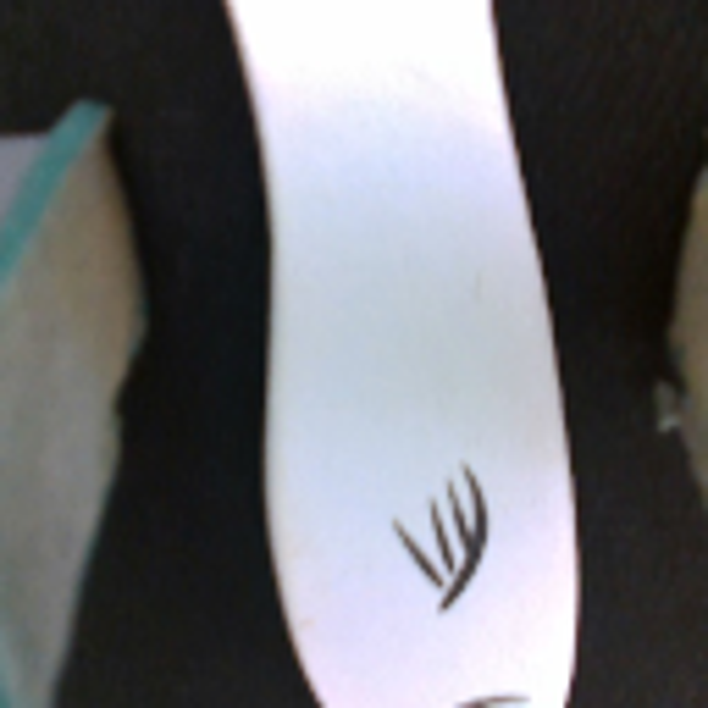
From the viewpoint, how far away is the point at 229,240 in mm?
67

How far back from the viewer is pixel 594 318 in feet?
0.227

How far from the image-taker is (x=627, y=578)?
0.084m

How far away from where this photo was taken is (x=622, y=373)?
71 mm

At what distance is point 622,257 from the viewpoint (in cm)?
6.9

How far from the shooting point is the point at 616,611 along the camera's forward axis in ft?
0.274

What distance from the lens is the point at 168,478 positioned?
76 mm

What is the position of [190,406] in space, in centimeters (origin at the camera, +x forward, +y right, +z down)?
(7.3, -1.8, 0.4)

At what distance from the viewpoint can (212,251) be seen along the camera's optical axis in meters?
0.067

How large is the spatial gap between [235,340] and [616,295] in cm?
4.0

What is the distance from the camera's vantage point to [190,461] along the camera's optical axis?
0.075m

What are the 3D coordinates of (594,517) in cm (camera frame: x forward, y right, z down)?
(8.1, 2.9, 1.4)

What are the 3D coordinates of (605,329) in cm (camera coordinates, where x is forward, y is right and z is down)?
(7.0, 2.6, -0.2)
